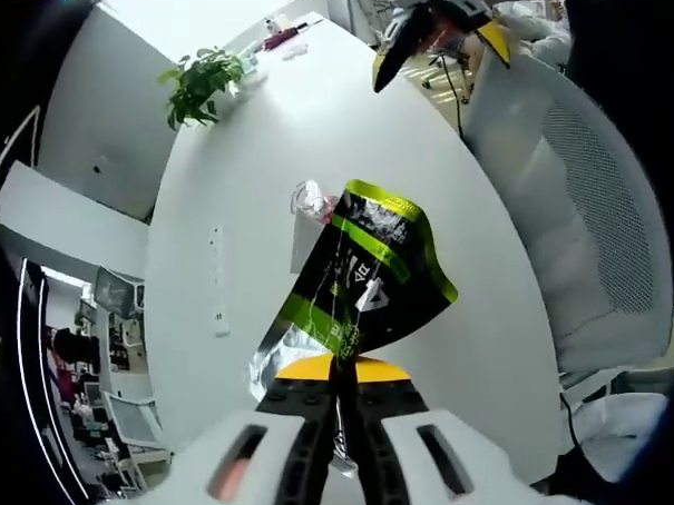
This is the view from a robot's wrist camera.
How far is the surface at 419,83 from where the picture was taken in cm? Reply in plain English.

137.9 centimetres or so.

distance camera the surface at 174,403
Give it in cm. Reply in plain English.

That's 50.3 centimetres.

Distance of the surface at 403,162 from the lens in cm? Reply in plain English.

Roughly 37.3 centimetres.

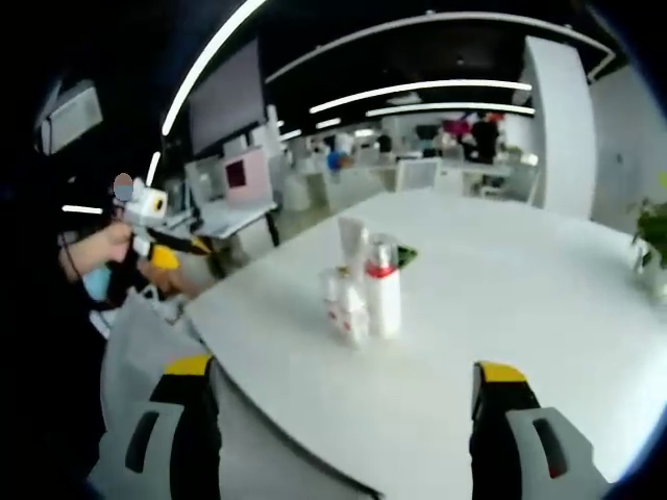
How far is the surface at 233,244 from where the picture was taken in cm? Reply in plain English.

176.4 centimetres or so.

distance camera the surface at 364,395
Give it in cm. Reply in plain English.

That's 25.6 centimetres.

Distance of the surface at 355,402 from the lens in cm? Reply in plain English.

Roughly 24.7 centimetres.

